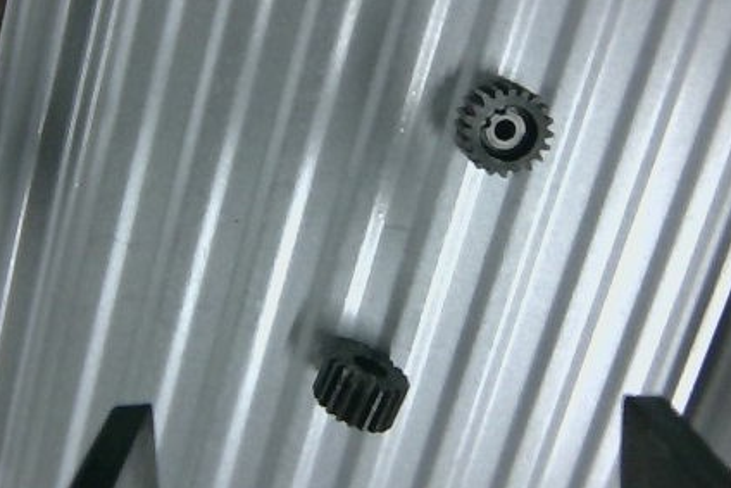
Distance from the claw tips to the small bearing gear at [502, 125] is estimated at 2.9 inches.
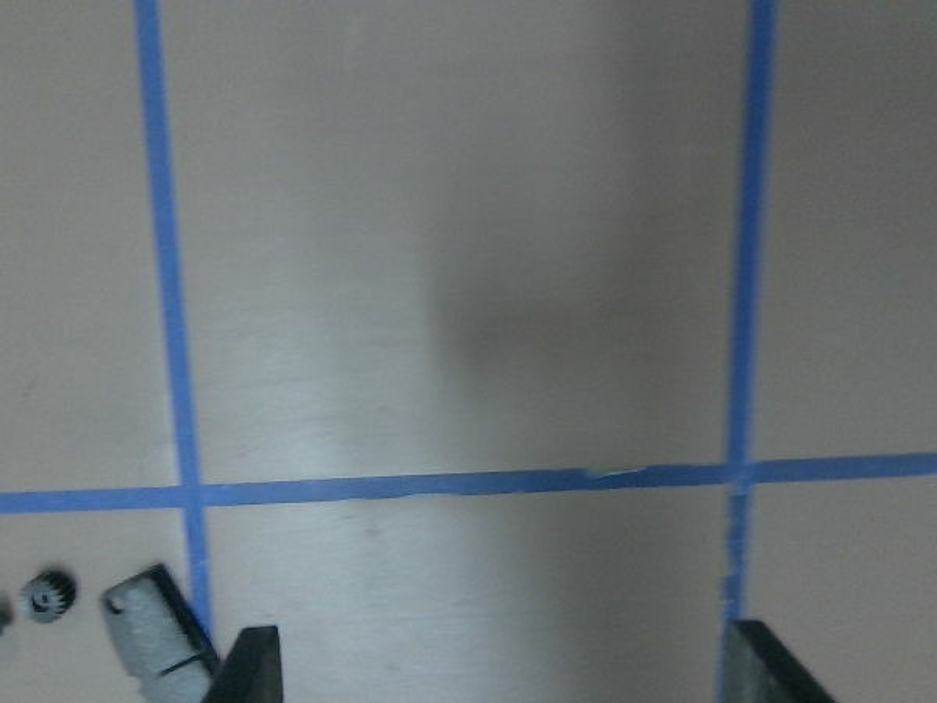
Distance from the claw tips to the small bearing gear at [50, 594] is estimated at 10.0 inches.
